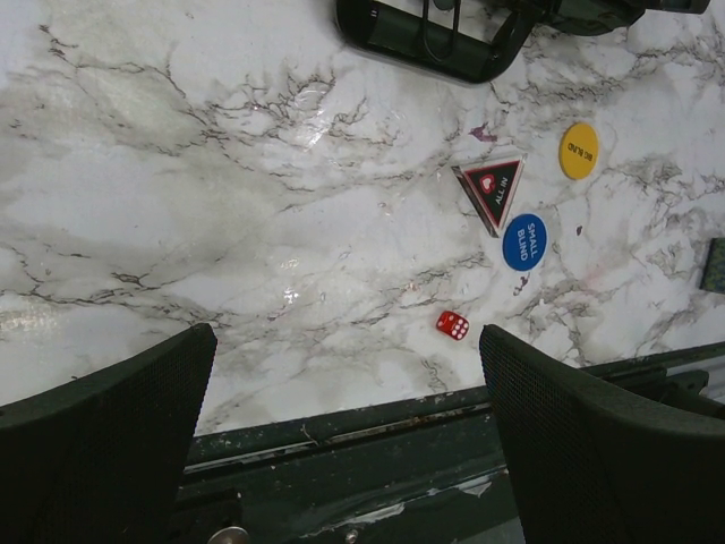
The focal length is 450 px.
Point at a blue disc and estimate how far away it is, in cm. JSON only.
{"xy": [525, 238], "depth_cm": 37.5}
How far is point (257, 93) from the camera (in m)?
0.254
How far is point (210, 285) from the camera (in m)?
0.262
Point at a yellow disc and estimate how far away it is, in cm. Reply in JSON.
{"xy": [578, 152], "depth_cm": 38.7}
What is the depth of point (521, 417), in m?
0.112
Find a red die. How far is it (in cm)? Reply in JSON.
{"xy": [451, 323], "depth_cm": 34.2}
